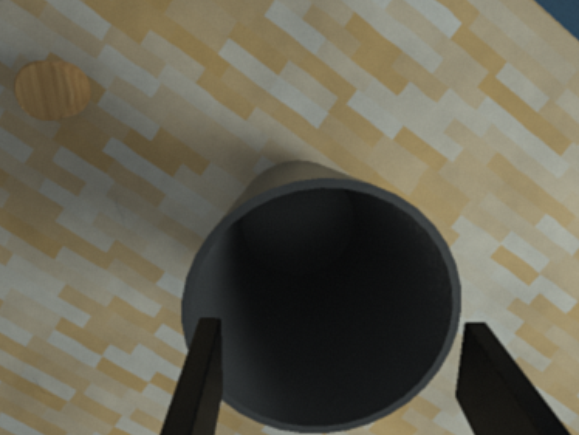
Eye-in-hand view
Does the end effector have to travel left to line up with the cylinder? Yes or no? yes
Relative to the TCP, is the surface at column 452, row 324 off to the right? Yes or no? yes
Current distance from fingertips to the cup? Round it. 0.11 metres
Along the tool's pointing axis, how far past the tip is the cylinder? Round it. 0.10 metres
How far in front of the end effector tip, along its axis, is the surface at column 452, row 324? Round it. 0.03 metres
